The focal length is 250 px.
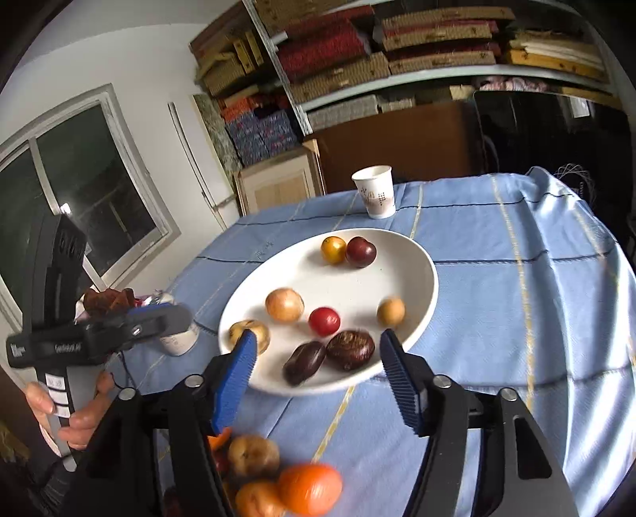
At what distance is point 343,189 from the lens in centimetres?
129.6

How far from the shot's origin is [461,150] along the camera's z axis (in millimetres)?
896

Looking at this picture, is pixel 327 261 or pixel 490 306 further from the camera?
pixel 327 261

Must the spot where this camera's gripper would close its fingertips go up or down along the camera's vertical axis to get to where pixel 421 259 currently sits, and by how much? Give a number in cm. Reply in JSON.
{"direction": "up", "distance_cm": 4.9}

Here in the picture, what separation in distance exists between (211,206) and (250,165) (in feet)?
1.351

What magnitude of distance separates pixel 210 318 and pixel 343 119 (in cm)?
120.9

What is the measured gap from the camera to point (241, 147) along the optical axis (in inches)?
59.81

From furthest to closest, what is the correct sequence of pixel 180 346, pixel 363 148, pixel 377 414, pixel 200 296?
1. pixel 363 148
2. pixel 200 296
3. pixel 180 346
4. pixel 377 414

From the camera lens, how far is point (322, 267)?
14.04 inches

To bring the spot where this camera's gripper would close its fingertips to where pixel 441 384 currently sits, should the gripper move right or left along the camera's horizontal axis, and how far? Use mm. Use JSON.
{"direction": "right", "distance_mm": 42}

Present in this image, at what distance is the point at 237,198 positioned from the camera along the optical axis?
163.8 centimetres

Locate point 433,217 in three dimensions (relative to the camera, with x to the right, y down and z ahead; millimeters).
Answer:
(190, -90, 373)

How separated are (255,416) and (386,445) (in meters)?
0.126

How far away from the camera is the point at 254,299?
1.097ft

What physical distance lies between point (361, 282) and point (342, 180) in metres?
1.102

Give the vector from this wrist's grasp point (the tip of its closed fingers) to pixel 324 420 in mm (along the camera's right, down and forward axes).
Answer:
(3, 91, 52)

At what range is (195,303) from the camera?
423mm

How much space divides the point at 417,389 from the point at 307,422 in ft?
0.494

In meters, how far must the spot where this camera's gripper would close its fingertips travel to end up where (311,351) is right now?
0.074

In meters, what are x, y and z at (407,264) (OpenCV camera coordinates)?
(0.103, -0.008, 0.277)

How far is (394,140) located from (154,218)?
1420 millimetres

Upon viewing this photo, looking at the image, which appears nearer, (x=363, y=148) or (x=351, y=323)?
(x=351, y=323)

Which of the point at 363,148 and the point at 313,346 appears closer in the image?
the point at 313,346

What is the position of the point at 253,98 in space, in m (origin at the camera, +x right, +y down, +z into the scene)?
(-0.458, -1.185, 1.333)

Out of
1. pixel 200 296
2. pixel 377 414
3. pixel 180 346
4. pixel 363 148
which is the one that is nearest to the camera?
pixel 377 414

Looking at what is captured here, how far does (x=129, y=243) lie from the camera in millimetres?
1120

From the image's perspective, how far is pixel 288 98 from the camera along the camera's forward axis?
3.656 feet
